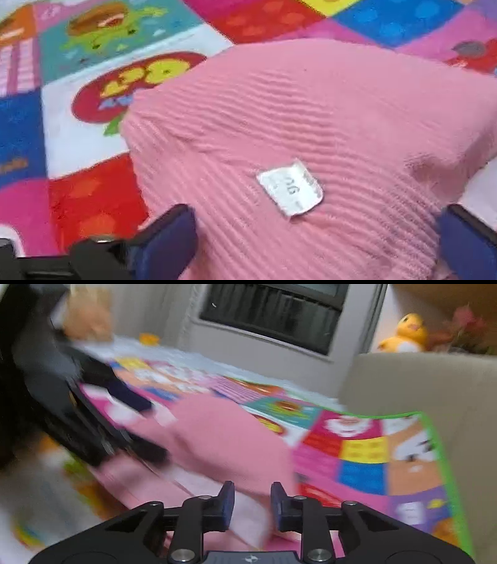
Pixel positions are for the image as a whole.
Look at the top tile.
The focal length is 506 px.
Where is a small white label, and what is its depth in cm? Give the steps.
Location: (289, 188)
Edges: (273, 201), (310, 173)
Size in pixels = sqrt((310 - 273)**2 + (201 - 173)**2) = 46 px
Real size ~ 1.5 cm
Distance from the camera = focal length * real size / size in pixels = 506 * 1.5 / 46 = 16.5 cm
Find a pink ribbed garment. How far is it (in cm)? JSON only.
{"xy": [313, 145], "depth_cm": 17.0}
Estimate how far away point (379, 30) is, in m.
0.461
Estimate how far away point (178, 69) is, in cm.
44.7
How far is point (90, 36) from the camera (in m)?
0.566
